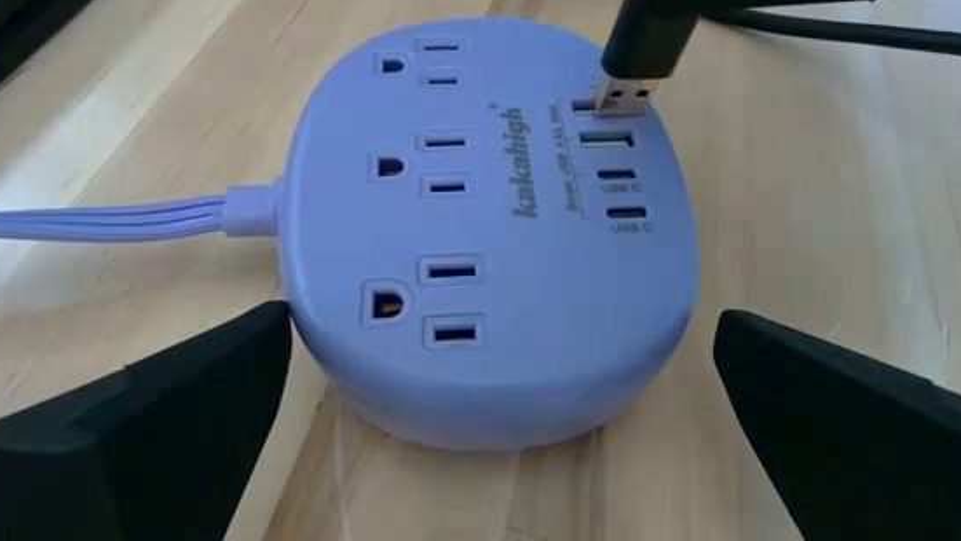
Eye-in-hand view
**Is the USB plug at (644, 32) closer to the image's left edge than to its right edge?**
No.

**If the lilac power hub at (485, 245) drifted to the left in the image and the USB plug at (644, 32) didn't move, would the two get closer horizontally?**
No.

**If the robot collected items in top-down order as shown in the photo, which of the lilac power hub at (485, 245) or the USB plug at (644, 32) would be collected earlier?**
The USB plug.

